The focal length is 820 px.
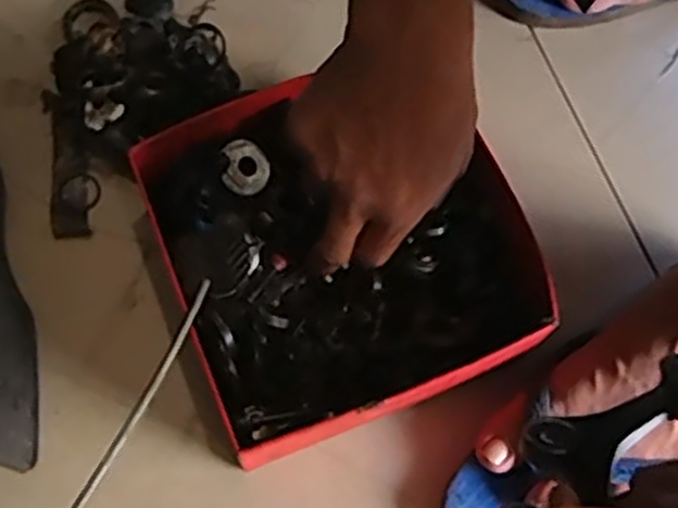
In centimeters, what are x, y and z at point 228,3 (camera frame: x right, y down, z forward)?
(-8.6, -19.5, 63.4)

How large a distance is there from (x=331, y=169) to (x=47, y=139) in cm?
27.4

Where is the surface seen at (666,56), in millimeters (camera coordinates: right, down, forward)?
(256, -154, 642)

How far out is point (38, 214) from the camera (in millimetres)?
566

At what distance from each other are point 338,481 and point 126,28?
35.3 cm

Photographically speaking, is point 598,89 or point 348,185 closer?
point 348,185

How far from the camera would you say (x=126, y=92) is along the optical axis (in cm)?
56.4

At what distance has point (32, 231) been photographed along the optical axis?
0.562 m

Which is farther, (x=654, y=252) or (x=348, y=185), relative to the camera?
(x=654, y=252)

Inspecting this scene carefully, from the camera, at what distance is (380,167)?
409 millimetres

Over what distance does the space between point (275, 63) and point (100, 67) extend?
133 mm

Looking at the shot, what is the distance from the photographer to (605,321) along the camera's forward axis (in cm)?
52.9

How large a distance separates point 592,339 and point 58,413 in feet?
1.140

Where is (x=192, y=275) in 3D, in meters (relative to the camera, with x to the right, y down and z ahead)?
(-0.089, 0.013, 0.494)

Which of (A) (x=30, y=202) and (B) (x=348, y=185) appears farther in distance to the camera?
(A) (x=30, y=202)

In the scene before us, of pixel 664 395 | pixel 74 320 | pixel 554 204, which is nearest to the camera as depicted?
pixel 664 395

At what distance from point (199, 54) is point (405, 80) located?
0.792 feet

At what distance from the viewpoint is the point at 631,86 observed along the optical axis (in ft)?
2.074

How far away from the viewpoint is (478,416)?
52.8 cm

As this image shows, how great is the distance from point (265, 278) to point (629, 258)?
0.864 ft

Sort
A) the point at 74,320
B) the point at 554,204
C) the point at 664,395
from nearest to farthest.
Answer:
the point at 664,395 < the point at 74,320 < the point at 554,204

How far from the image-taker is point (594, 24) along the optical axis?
2.101 ft

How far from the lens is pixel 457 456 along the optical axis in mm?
523
